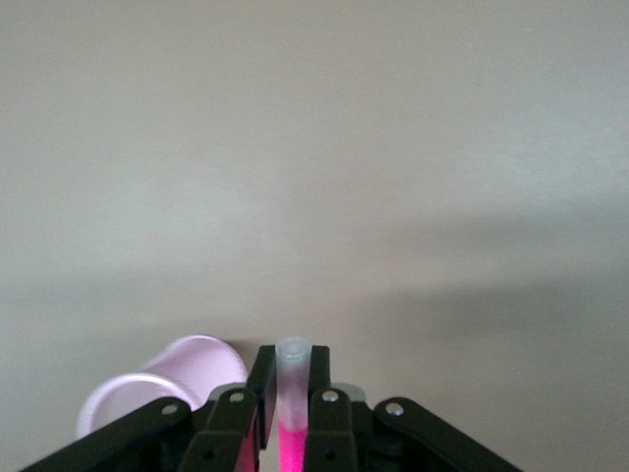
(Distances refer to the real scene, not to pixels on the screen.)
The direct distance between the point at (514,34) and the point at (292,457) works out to 13.5 in.
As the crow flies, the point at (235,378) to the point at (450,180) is 9.8 in.
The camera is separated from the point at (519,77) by 12.1 in.
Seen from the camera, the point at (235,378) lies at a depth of 12.9 in.
